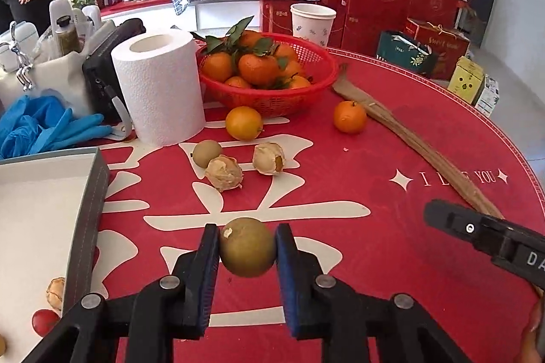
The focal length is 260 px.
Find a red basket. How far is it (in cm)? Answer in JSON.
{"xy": [320, 66], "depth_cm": 31.2}
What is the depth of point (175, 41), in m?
0.212
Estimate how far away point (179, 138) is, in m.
0.262
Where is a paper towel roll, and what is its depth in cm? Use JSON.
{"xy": [156, 66], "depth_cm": 19.8}
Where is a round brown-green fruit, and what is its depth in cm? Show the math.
Position in the image: (248, 247)
Edge pixels: (246, 277), (250, 217)
Span in pixels = √((250 − 246)² + (277 − 217)²) = 60 px
Real span ≈ 2.7 cm
Distance = focal length × real span ÷ span in pixels = 260 × 2.7 ÷ 60 = 11.7 cm
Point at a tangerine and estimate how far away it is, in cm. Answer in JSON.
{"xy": [348, 114], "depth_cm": 25.7}
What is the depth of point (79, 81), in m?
0.241
